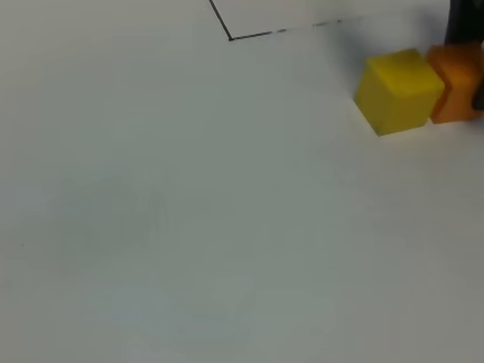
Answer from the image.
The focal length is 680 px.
which direction does the yellow cube at x=400, y=90 have to move sideways to be centered in the pic?
Answer:
left
In the robot's view, is the yellow cube at x=400, y=90 wider than 29 millimeters? (Y/N)
Answer:
Y
How should the yellow cube at x=400, y=90 be displaced, using the camera's left/right, up/down and forward/back directions, so that it sits where the matte orange cube at x=459, y=64 is? I need it in mm.
Answer:
right: 44; up: 20; forward: 13
